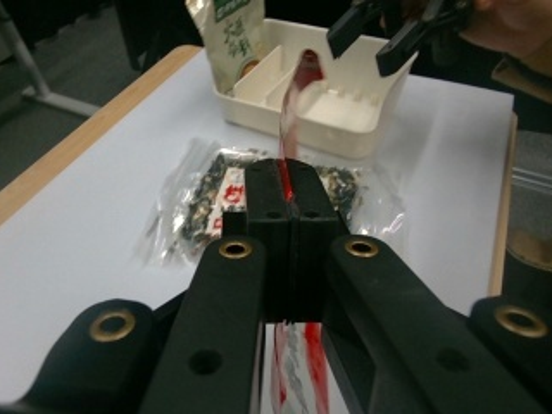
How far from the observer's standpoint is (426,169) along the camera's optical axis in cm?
46.2

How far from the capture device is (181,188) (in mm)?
433

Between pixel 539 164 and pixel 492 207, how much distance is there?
1.264 m

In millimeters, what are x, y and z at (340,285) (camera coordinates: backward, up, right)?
(-74, -15, 12)

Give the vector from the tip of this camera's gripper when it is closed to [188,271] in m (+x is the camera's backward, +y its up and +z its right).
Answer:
(-0.267, -0.070, -0.087)

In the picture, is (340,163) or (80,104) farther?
(80,104)

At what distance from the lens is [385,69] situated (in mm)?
288

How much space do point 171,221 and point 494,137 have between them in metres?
0.422

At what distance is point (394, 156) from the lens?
1.573 feet

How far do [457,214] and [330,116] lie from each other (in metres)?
0.214

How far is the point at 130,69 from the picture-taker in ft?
6.406

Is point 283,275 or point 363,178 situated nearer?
point 283,275

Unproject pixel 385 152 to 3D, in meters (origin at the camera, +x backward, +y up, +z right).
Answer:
(-0.483, 0.069, 0.138)

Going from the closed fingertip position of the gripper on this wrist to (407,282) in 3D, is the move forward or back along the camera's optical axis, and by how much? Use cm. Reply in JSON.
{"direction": "back", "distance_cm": 3.9}

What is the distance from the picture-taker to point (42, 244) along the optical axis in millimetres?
399

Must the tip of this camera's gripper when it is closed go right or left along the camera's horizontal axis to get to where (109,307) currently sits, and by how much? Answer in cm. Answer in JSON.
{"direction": "left", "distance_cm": 2.7}

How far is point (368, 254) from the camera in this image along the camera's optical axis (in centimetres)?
7.7

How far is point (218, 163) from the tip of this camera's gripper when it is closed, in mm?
360

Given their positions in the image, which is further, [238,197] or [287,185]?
[238,197]

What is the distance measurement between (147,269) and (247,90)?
276mm

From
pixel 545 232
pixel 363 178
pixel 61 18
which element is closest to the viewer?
pixel 363 178

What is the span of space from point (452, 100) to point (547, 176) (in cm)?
111.7

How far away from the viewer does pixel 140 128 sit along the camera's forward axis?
0.530 metres

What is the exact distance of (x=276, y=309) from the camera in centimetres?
9.1

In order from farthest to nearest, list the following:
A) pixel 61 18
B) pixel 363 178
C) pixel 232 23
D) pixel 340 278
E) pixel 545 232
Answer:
pixel 61 18
pixel 545 232
pixel 232 23
pixel 363 178
pixel 340 278

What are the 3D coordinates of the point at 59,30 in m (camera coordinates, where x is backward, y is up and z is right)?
(-2.218, 1.092, -1.335)

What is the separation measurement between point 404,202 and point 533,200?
1.208 meters
